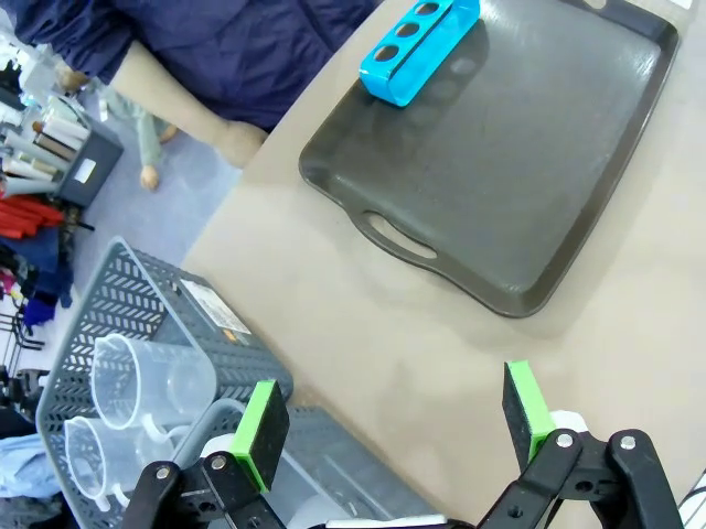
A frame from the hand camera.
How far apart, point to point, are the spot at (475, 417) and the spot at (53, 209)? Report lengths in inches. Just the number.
110
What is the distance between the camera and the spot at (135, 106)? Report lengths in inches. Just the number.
69
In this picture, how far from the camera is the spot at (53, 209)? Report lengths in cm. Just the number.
209
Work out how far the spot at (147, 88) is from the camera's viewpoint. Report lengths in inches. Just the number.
19
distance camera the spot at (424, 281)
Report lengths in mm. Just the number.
363
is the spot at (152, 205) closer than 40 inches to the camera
No.
